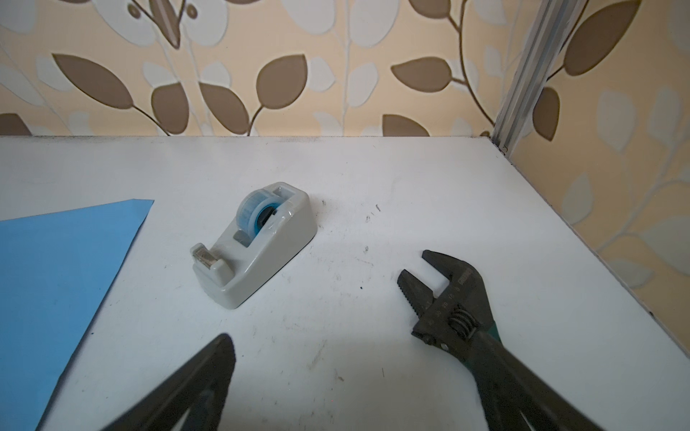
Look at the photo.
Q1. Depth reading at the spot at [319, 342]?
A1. About 19.1 cm.

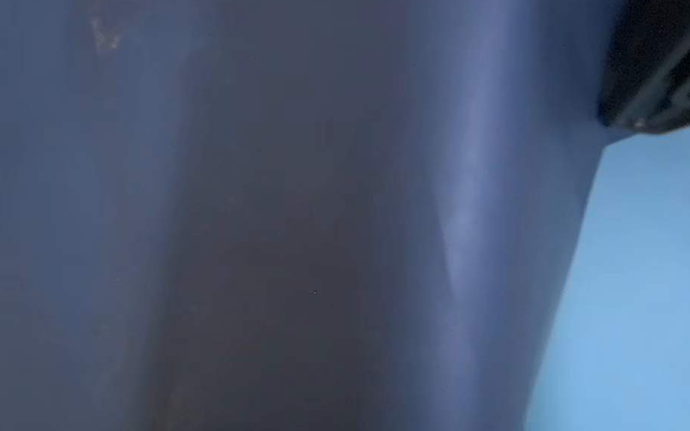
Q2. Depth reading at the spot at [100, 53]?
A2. About 11.3 cm.

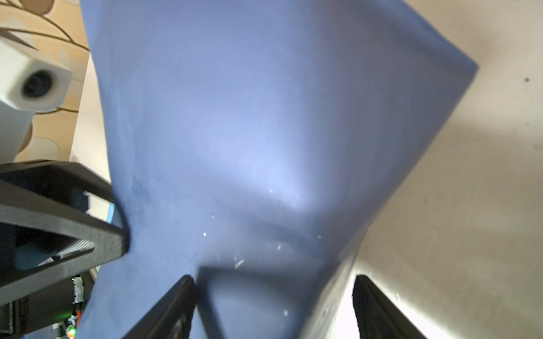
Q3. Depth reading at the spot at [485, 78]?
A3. About 9.9 cm.

